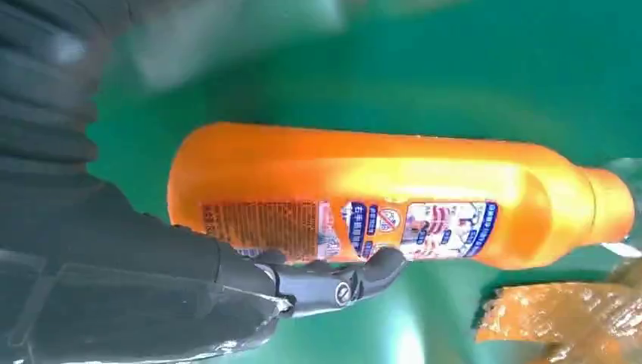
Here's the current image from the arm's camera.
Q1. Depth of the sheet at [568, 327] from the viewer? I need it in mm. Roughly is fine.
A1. 366

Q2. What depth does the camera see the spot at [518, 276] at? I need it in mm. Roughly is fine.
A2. 326

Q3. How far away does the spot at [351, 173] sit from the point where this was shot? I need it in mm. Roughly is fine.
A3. 176

